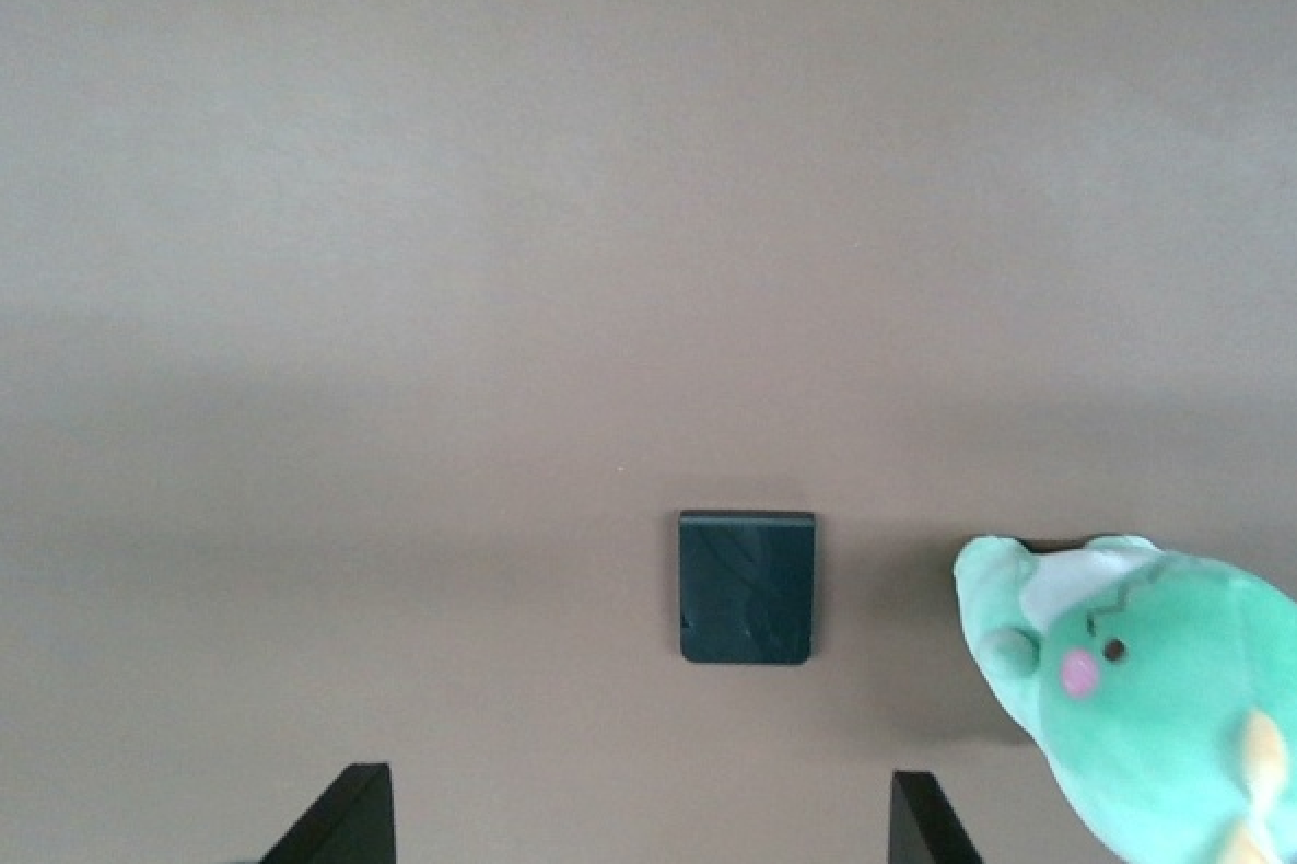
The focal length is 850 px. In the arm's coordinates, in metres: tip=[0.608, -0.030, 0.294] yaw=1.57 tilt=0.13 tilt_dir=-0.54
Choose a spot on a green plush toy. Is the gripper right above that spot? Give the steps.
Green plush toy: pixel (1182, 720)
Spot straight below the gripper: (716, 469)
Gap right in the image: about 0.165 m
Gap up in the image: about -0.049 m
Image right, in the arm's axes = (cos(yaw), sin(yaw)) = (cos(1.57), sin(1.57)) = (0.001, 1.000)
Image up, in the arm's axes = (-sin(yaw), cos(yaw)) = (-1.000, 0.001)
Move = gap right * image right + gap up * image up = 0.165 * (0.001, 1.000) + (-0.049) * (-1.000, 0.001) = (0.049, 0.165) m
Goal = tip + move = (0.608, -0.030) + (0.049, 0.165) = (0.657, 0.135) m
Length of the move = sqrt(0.049^2 + 0.165^2) = 0.172 m
Lined up (within 0.02 m)? 0.172 >= 0.02, so no
